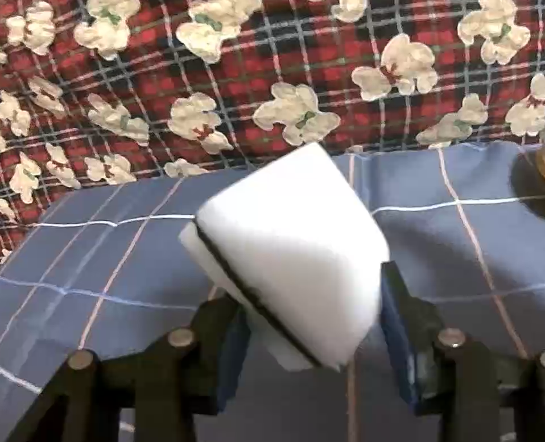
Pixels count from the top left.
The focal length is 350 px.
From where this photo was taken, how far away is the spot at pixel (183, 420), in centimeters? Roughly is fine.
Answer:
Approximately 6 cm.
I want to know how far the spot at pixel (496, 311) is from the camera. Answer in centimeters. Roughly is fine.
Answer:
About 17 cm.
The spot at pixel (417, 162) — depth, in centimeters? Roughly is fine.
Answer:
About 31 cm.
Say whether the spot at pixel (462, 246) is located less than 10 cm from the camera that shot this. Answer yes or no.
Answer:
No.
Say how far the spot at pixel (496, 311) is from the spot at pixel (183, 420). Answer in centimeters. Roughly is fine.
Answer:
About 18 cm, straight-line.
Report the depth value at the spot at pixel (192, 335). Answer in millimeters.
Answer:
The camera is 85 mm from the spot at pixel (192, 335).
